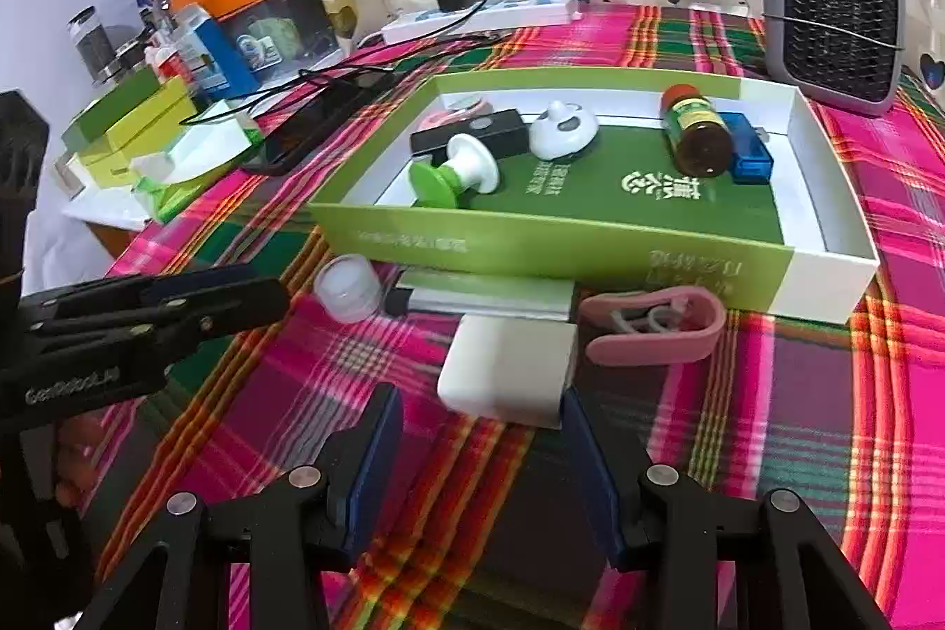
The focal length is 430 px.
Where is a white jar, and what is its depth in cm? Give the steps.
Position in the image: (347, 287)
Edge pixels: (322, 306), (378, 274)
Apparent size = sqrt((378 - 322)^2 + (306 - 274)^2) = 64 px
Real size: about 2.8 cm
Depth = focal length * real size / apparent size = 430 * 2.8 / 64 = 18.8 cm
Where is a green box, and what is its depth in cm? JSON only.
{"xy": [551, 243], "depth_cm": 14.9}
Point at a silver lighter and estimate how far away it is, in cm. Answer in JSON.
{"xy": [488, 296], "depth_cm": 16.4}
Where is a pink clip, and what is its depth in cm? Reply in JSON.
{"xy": [656, 326], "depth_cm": 13.4}
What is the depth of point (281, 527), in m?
0.062
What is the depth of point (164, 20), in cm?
53.9
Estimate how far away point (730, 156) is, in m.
0.178
